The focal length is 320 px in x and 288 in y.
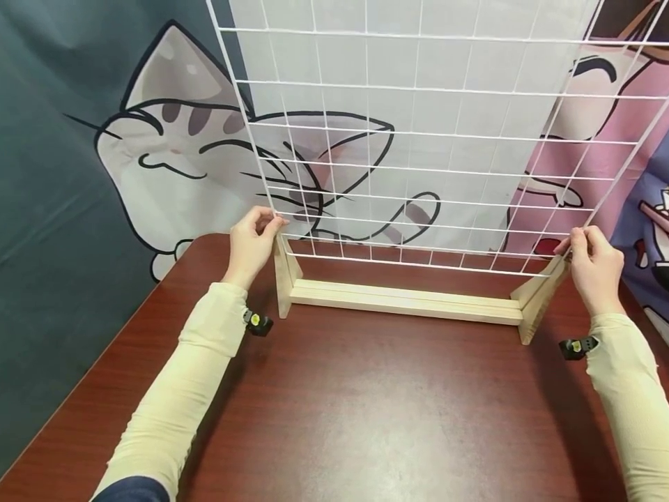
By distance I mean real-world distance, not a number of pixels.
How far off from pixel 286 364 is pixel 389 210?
15.58 inches

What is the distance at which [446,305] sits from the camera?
1.978 feet

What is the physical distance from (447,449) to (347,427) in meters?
0.146

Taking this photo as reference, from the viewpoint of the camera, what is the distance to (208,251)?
2.693 ft

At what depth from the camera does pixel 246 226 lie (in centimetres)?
48.8

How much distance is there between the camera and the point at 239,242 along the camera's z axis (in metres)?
0.480

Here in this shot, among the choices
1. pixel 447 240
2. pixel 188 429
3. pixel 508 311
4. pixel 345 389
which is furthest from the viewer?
pixel 447 240

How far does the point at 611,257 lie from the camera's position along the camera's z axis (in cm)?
38.2

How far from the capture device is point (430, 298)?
0.612m

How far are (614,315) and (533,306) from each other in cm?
16.2

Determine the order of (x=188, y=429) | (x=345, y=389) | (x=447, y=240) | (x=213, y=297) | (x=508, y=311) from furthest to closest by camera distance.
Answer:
(x=447, y=240) → (x=508, y=311) → (x=345, y=389) → (x=213, y=297) → (x=188, y=429)

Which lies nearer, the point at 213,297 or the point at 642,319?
the point at 213,297

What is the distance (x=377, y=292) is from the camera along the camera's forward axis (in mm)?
631

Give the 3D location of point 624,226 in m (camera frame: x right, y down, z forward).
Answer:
(0.592, -0.057, 0.593)

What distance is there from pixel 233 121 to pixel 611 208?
761mm

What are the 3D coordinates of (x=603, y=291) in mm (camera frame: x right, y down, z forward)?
(351, 59, 382)

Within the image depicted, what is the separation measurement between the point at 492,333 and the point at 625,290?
0.347 metres

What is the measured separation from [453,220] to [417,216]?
80mm

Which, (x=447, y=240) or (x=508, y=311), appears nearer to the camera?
(x=508, y=311)

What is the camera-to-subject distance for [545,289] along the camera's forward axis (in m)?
0.498

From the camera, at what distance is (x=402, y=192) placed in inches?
25.57

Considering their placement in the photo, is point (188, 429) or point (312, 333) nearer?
point (188, 429)

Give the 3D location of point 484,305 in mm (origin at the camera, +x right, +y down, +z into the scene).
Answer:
(287, 117, 593)
